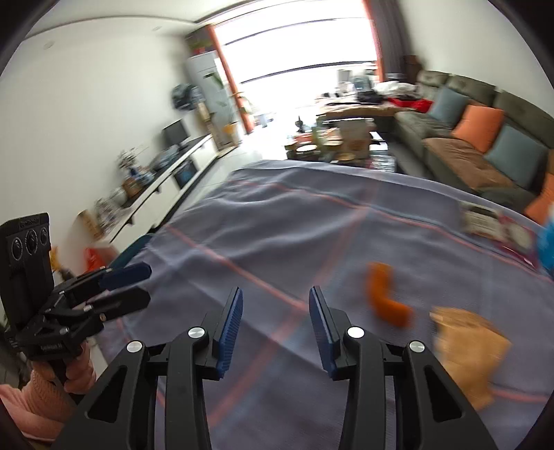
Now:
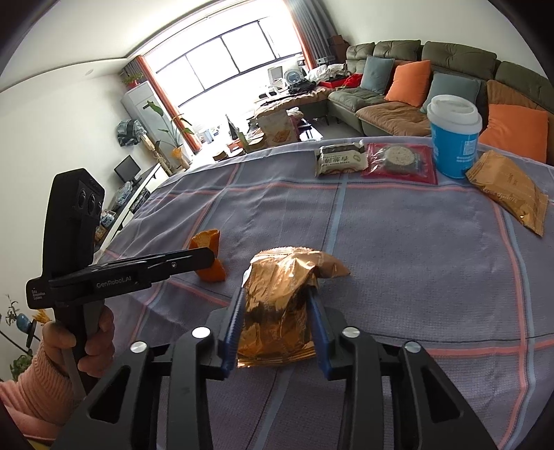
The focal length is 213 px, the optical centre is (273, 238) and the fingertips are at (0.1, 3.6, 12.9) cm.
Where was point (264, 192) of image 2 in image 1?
[421, 232]
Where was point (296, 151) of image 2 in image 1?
[443, 195]
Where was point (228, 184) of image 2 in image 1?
[369, 202]
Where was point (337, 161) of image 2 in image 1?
[486, 226]
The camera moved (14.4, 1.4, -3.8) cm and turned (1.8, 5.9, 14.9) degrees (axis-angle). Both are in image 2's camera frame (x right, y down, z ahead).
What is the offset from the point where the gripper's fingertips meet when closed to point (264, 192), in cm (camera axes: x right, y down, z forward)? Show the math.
Match in image 1: (421, 232)
Lens distortion: too large to triangulate
Depth: about 24.1 cm
Right of the camera = (x - centre x) * depth / focal length = (264 - 273) * 24.1 / 213 = -1.0 cm
Down from the camera = (y - centre y) * depth / focal length = (192 - 238) * 24.1 / 213 = -5.2 cm
Offset = (right, down, depth) - fingertips = (-1.0, -5.2, 24.1) - (0.1, 3.6, 12.9) = (-1.1, -8.8, 11.2) cm
Between the fingers? no
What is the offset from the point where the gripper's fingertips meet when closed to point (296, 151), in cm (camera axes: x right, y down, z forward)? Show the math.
Match in image 1: (443, 195)
Lens distortion: too large to triangulate
Depth: about 27.0 cm
Right of the camera: about 3.2 cm
Down from the camera: about -11.7 cm
Offset = (right, down, depth) - fingertips = (3.2, -11.7, 27.0) - (0.1, 3.6, 12.9) = (3.1, -15.3, 14.1) cm
Between the fingers? no
